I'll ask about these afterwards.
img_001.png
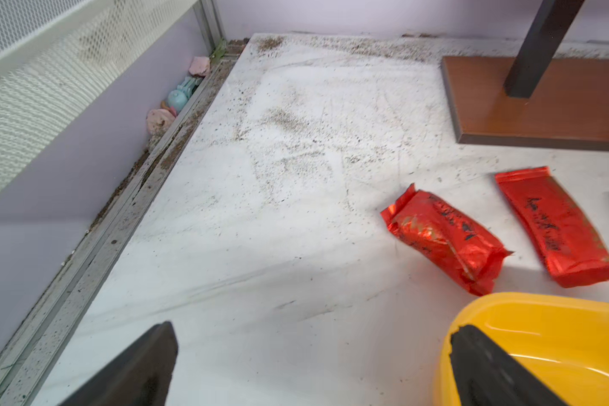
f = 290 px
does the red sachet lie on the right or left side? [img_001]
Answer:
right
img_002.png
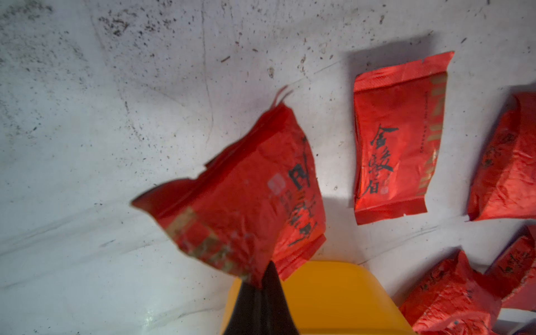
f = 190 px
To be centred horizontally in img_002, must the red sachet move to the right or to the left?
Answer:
left
